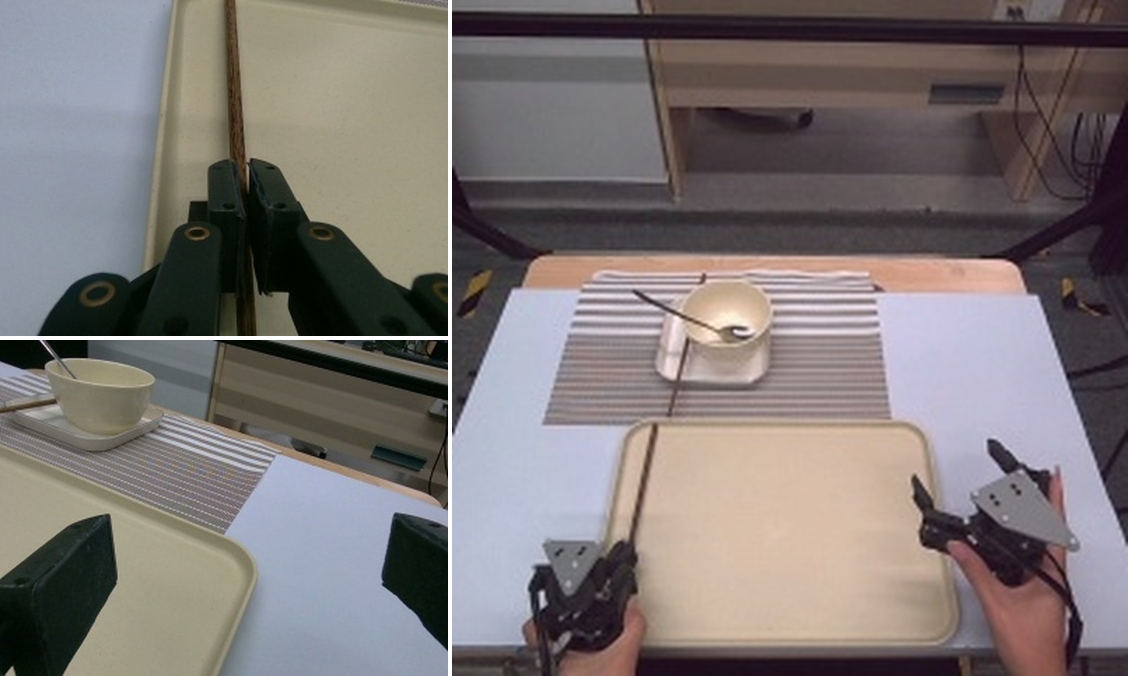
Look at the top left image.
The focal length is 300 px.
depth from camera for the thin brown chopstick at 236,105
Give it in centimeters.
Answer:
14.8cm.
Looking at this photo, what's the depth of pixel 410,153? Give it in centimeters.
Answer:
15.5cm.
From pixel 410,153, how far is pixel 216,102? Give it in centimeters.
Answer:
10.1cm.
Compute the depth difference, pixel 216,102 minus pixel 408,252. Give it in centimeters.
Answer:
2.6cm.
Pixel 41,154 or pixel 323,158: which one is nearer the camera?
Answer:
Pixel 41,154.
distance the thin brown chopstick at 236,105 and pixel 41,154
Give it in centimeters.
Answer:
8.8cm.
